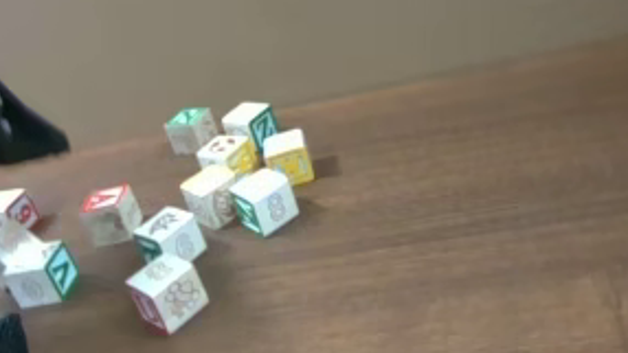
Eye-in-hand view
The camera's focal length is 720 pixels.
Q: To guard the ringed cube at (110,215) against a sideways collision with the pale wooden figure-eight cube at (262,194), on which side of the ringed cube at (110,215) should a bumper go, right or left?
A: Right.
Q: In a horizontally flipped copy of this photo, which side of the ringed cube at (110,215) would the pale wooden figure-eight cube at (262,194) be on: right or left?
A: Left.
